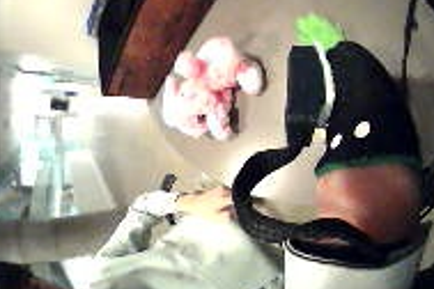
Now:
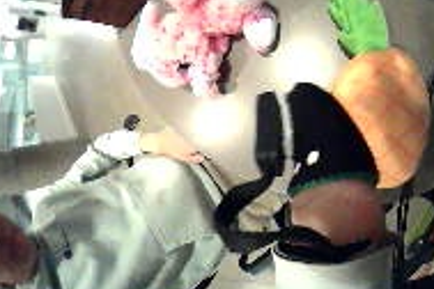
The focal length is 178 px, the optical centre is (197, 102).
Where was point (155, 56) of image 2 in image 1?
moved
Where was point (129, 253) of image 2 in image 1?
out of view
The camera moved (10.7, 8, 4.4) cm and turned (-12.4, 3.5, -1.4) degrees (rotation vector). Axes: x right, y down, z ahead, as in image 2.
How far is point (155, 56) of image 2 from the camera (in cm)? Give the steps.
Same point in image 1: it moved, so can't triangulate
Estimated depth: about 17.4 cm
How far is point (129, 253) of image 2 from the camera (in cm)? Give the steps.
Same point in image 1: out of view, so can't triangulate
Estimated depth: about 27.8 cm
